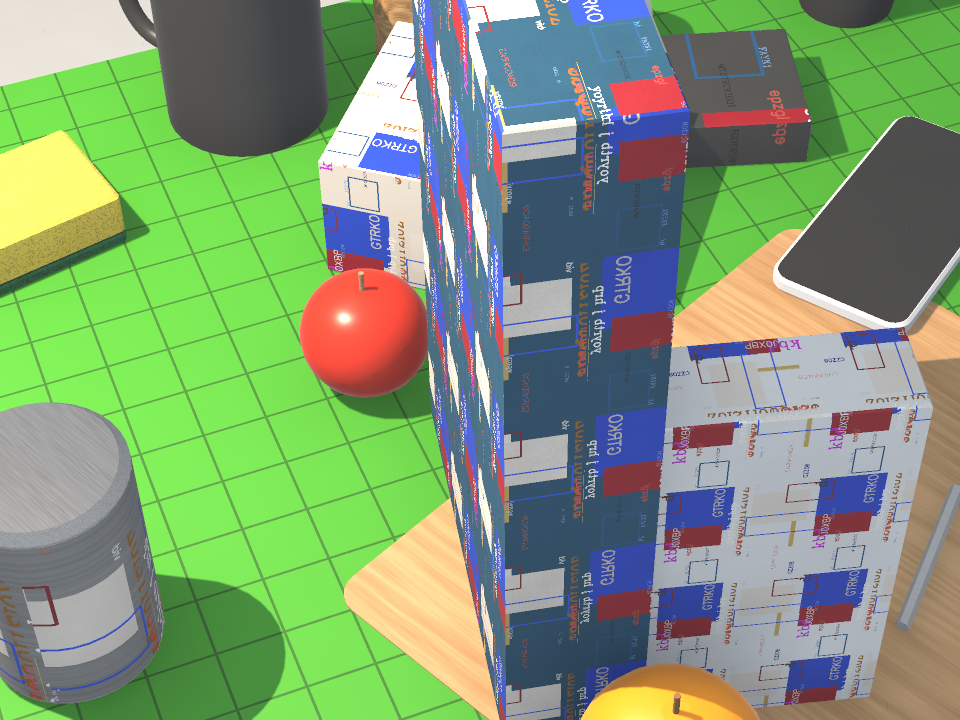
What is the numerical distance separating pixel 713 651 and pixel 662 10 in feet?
1.583

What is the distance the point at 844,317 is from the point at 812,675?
0.750 feet

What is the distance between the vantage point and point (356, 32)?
1.138 metres

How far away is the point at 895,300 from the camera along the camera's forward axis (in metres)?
0.968

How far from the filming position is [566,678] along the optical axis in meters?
0.774

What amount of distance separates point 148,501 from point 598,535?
0.872 ft

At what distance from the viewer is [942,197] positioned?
1020 millimetres

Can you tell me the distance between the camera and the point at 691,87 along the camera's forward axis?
105.3 cm

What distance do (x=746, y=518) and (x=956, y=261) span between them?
1.044 feet

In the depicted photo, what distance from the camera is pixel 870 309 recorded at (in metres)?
0.964

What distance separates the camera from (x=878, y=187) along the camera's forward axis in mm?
1026

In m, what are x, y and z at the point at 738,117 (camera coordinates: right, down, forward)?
(0.134, -0.126, 1.036)

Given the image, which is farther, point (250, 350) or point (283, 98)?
point (283, 98)

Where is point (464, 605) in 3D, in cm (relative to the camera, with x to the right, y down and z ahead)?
(-0.7, 10.5, 85.4)

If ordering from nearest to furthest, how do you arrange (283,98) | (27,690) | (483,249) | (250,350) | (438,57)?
(483,249) → (438,57) → (27,690) → (250,350) → (283,98)

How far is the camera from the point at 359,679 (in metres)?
0.830

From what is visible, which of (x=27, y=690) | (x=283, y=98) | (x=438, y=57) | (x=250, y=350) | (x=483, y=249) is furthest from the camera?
(x=283, y=98)

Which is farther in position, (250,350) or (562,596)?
(250,350)

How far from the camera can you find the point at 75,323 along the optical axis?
38.48 inches

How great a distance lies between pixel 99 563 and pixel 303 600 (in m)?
0.118

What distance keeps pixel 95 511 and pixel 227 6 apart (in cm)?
33.5

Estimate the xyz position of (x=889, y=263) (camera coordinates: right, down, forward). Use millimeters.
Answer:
(202, -48, 986)

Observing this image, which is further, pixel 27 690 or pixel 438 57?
pixel 27 690
